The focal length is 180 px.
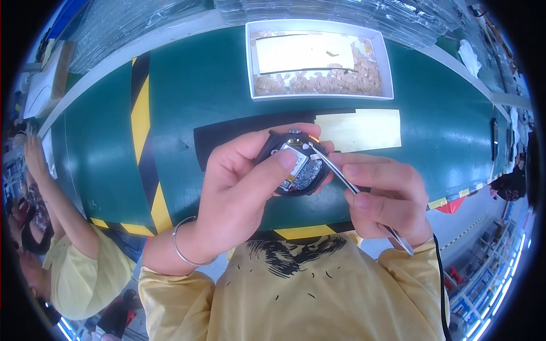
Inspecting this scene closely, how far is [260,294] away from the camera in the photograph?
0.182 meters

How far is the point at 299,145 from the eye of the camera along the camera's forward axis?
0.120 meters

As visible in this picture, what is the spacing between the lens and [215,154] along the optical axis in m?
0.128

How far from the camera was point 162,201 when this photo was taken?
224 mm

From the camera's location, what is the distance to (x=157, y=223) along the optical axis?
23.6 cm

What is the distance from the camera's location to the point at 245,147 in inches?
4.90

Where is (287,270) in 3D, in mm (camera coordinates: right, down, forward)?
(21, 142, 221)

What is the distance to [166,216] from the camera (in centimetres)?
23.1

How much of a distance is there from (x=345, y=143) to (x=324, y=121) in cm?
3.9

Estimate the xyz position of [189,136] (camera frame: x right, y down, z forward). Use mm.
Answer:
(-104, -43, 201)

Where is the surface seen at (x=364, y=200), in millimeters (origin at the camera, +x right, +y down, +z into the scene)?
(60, 19, 100)

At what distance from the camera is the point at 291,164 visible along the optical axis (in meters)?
0.115

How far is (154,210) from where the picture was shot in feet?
0.752
